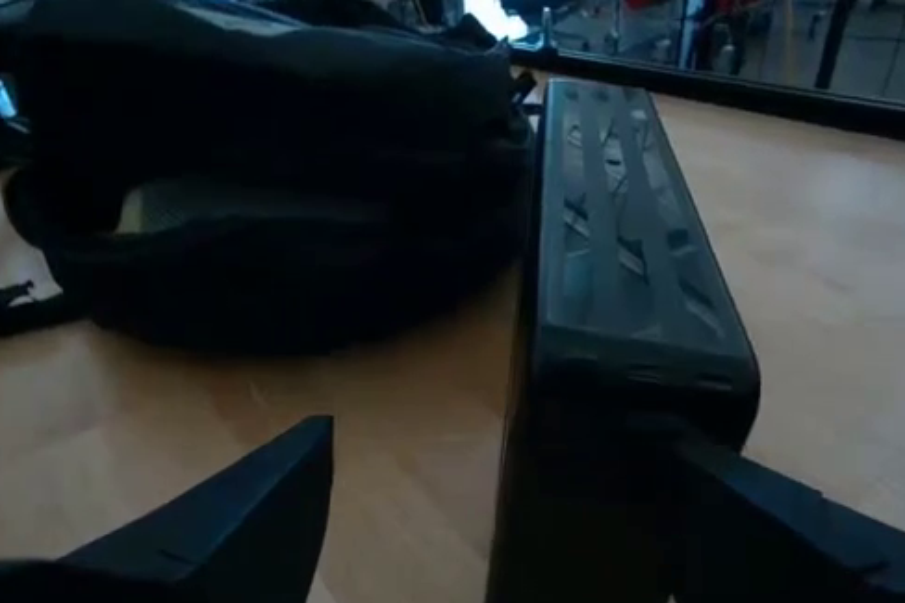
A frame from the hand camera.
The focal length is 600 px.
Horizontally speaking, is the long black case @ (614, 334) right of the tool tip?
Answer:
yes
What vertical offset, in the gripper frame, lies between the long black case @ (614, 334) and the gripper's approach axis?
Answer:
up by 2cm
